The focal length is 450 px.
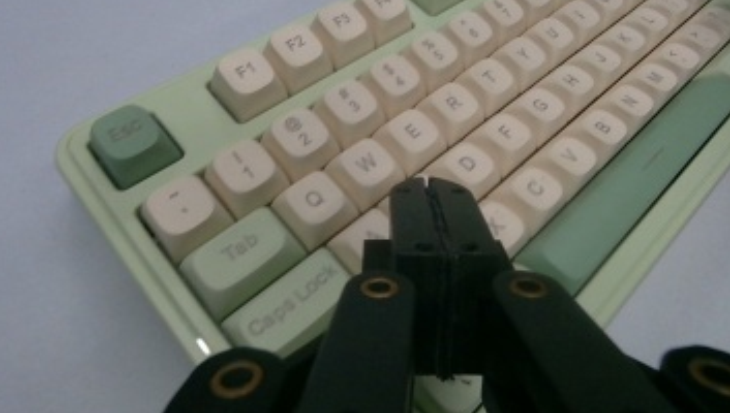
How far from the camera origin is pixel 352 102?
137 millimetres

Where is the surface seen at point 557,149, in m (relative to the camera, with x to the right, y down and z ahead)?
(0.061, -0.018, 0.139)

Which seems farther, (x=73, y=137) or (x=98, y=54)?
(x=98, y=54)

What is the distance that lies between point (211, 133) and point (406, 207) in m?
0.07

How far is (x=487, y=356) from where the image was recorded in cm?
7.6

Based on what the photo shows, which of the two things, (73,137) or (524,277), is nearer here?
(524,277)

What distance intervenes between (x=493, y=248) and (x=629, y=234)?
7.9cm

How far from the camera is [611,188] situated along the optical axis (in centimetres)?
13.5

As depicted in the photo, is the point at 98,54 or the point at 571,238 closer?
the point at 571,238

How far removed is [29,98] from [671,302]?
0.800ft

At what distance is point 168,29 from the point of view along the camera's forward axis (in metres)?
0.20

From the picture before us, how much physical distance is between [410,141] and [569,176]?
50mm

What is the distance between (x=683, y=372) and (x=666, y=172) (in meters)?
0.11

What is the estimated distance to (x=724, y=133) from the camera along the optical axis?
156 mm

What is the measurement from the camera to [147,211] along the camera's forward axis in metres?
0.12

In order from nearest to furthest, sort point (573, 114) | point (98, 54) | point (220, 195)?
point (220, 195) < point (573, 114) < point (98, 54)

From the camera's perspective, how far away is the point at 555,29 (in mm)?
166

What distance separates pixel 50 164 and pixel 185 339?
0.314 feet

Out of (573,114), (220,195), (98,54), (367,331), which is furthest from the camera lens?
(98,54)

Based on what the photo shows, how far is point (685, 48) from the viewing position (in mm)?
169

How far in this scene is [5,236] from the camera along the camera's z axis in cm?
14.5

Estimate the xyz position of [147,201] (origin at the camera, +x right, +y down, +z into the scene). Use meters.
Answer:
(-0.055, -0.001, 0.115)

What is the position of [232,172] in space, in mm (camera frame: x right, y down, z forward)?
(-35, -9, 121)
